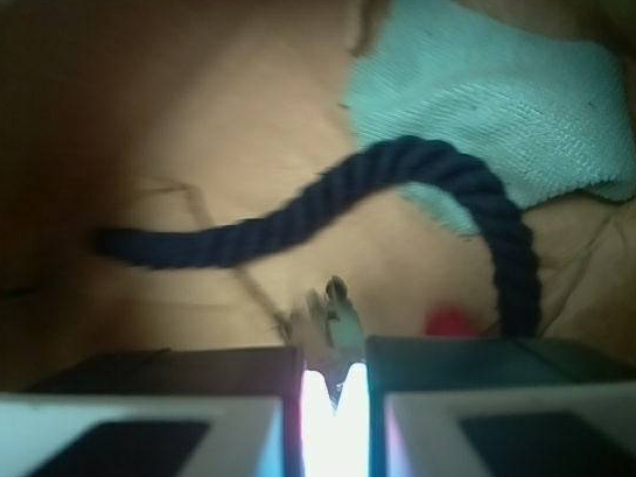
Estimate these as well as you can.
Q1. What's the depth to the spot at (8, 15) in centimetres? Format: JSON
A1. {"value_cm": 11.2}

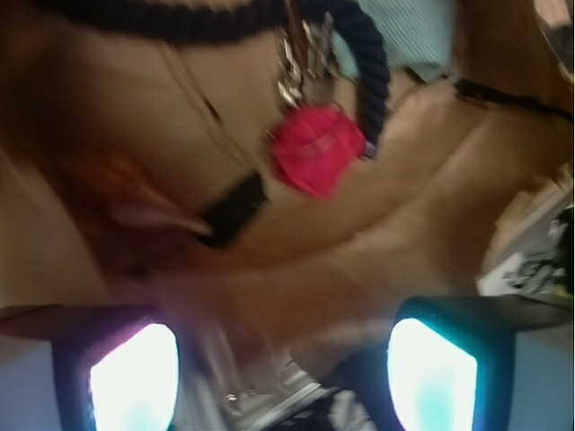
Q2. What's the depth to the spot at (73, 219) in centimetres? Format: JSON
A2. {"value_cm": 16.5}

